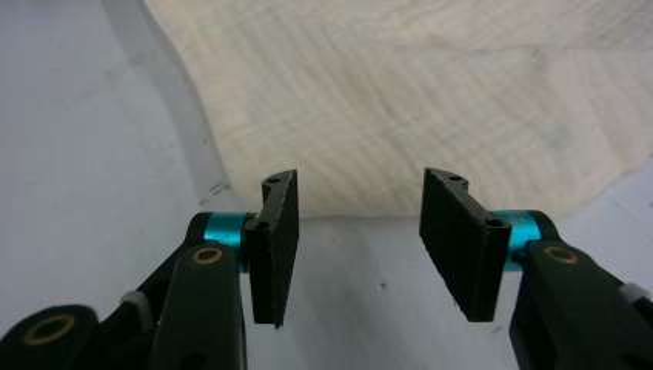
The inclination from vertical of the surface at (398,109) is 89 degrees.
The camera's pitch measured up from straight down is 23 degrees.
